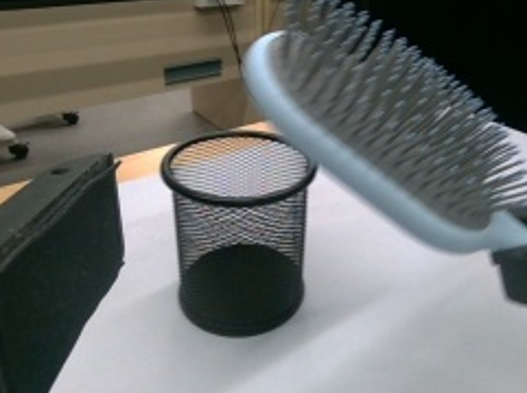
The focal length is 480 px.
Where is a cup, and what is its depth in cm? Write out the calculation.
Location: (239, 175)
Edges: (239, 132), (239, 335)
Span in the image = 335 - 132 = 203 px
Actual span ≈ 12.5 cm
Depth = focal length * actual span / span in the image = 480 * 12.5 / 203 = 29.6 cm
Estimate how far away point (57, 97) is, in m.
1.39
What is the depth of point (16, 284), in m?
0.06
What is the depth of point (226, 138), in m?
0.31
